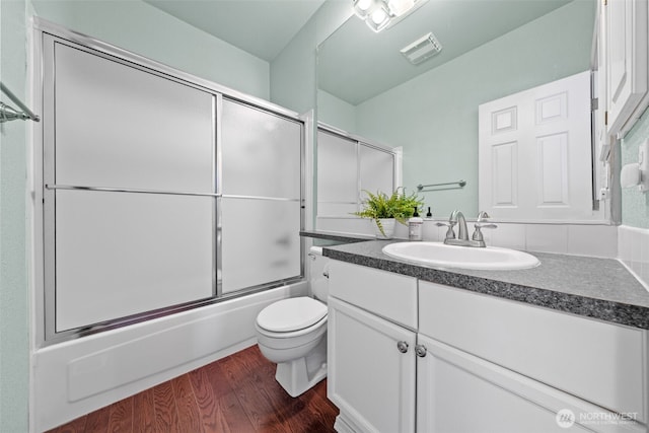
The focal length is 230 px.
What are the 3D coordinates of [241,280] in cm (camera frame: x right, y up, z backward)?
(-64, -49, -181)

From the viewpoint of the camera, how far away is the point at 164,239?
1469 mm

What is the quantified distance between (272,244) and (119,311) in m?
1.02

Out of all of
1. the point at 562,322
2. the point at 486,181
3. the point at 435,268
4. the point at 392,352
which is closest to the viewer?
the point at 562,322

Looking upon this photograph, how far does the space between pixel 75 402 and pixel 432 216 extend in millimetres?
2018

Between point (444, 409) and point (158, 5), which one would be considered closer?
point (444, 409)

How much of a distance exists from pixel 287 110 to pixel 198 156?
87 cm

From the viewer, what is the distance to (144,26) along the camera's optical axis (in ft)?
5.71

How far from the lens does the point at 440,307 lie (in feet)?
2.16

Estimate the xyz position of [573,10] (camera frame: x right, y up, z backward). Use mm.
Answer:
(924, 764, -870)

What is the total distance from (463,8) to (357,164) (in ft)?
3.16

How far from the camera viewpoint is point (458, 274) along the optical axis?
607 millimetres

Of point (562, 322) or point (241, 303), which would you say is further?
point (241, 303)

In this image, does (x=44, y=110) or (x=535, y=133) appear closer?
(x=535, y=133)

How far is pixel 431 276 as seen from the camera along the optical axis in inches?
26.1

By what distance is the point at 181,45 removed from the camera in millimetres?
1913

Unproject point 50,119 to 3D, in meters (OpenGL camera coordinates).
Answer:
(-1.33, 0.47, -1.14)

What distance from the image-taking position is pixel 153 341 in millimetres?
1371

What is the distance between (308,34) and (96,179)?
74.7 inches

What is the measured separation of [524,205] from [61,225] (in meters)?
2.14

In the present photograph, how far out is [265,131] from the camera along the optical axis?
194 cm

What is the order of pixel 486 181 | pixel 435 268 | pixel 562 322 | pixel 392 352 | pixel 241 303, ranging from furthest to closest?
pixel 241 303 → pixel 486 181 → pixel 392 352 → pixel 435 268 → pixel 562 322

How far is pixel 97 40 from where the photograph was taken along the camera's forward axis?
48.6 inches
